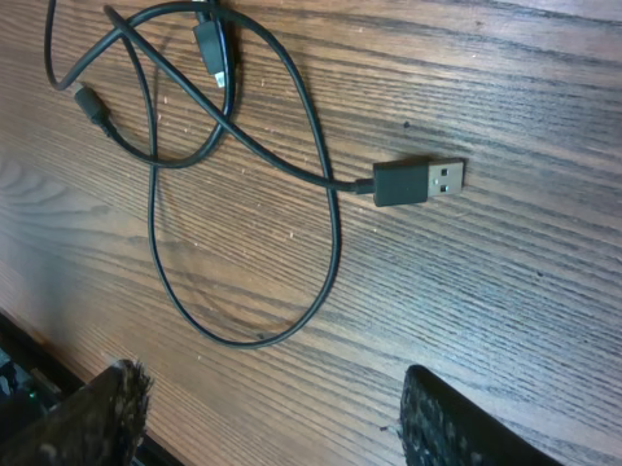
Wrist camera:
(1) How far from the camera would you say the point at [406, 249] is (cm)? A rough figure will do. Write numbers in words.
Solution: seventeen centimetres
(2) How far is the USB plug at [419, 181] from me, looking through this camera (cm)? A rough figure will do. Write numbers in words.
Solution: fifteen centimetres
(3) I'd like the distance from the camera to the point at [529, 290]. Give it in cm. A rough figure will do. Write numbers in words.
Solution: fifteen centimetres
(4) Answer this for the image: the point at [153, 325] closer to the camera than the point at [616, 434]? Return a boolean.
Solution: false
(5) The point at [290, 110] — depth (cm)? A rough figure will do. Write numbers in words.
Solution: eighteen centimetres
(6) Given 10 centimetres, is the point at [192, 278] nearer the camera than that? Return a boolean.
Solution: false
